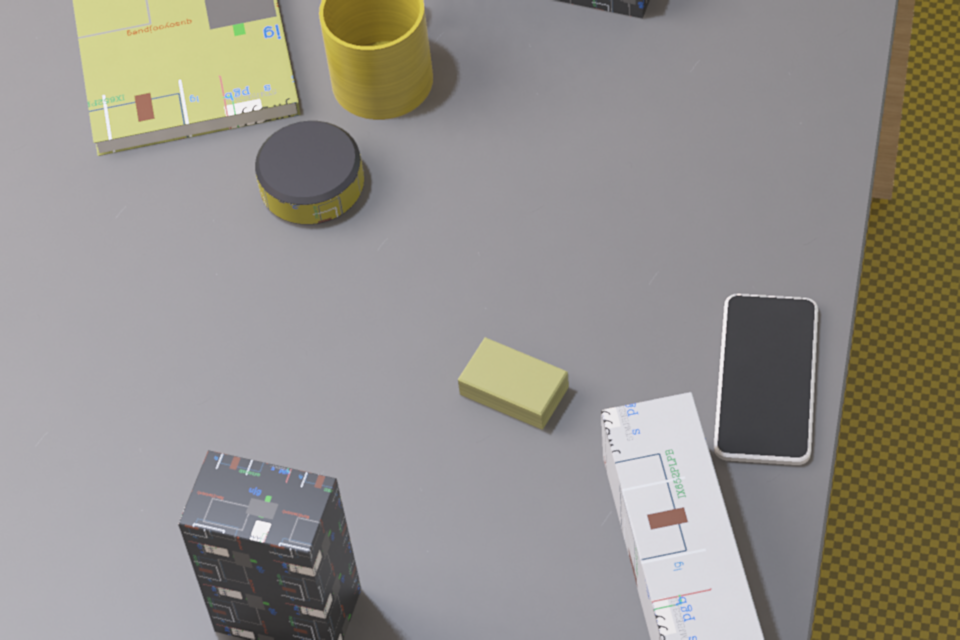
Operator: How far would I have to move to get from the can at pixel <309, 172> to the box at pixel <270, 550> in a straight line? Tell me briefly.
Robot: Straight line: 42 cm.
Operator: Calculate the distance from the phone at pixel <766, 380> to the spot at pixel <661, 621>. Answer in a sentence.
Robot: I get 25 cm.
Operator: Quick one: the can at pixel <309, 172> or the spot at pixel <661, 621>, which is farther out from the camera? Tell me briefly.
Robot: Looks like the can at pixel <309, 172>.
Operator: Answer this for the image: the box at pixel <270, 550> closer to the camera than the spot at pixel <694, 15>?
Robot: yes
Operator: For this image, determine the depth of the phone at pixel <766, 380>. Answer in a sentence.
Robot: I'd estimate 184 cm.
